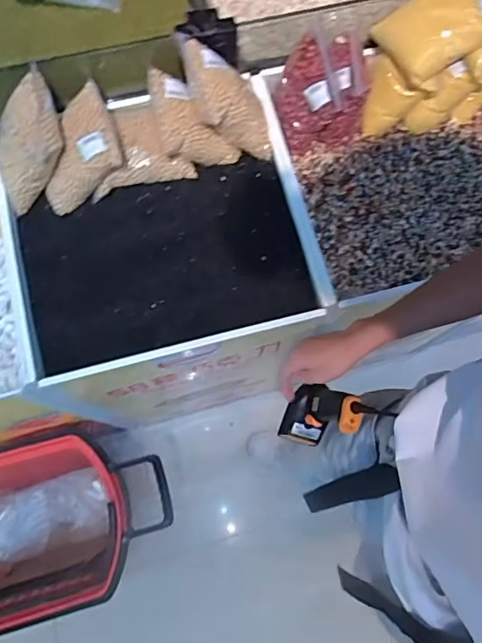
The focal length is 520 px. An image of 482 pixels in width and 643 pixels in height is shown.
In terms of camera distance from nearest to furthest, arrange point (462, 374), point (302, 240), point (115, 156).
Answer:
point (462, 374) < point (115, 156) < point (302, 240)

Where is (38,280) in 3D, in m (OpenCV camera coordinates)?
(-0.299, -0.063, 0.777)

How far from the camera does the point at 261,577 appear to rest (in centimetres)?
146.6

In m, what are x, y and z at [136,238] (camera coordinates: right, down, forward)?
(-0.157, -0.127, 0.788)

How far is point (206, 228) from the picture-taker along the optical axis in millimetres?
789

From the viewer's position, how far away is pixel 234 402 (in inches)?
56.02

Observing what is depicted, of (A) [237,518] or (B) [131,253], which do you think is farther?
(A) [237,518]

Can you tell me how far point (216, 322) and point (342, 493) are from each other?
0.283m

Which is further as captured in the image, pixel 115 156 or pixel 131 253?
pixel 131 253

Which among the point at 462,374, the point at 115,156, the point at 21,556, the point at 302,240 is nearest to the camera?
the point at 462,374

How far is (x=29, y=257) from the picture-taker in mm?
781

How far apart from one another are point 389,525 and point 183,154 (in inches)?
22.05

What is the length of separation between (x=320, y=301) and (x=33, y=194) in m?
0.439

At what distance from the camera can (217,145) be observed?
76.7cm

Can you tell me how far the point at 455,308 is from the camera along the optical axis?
0.542 m

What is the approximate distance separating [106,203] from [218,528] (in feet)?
3.270

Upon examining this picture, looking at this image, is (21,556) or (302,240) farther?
(21,556)

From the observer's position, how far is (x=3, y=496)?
130.6cm

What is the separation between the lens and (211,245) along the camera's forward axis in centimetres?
77.9

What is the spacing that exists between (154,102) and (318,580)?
51.71 inches

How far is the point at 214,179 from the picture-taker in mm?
798

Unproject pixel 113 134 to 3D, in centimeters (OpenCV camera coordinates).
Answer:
(-17.4, -25.7, 71.1)

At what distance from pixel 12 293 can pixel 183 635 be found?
3.712ft
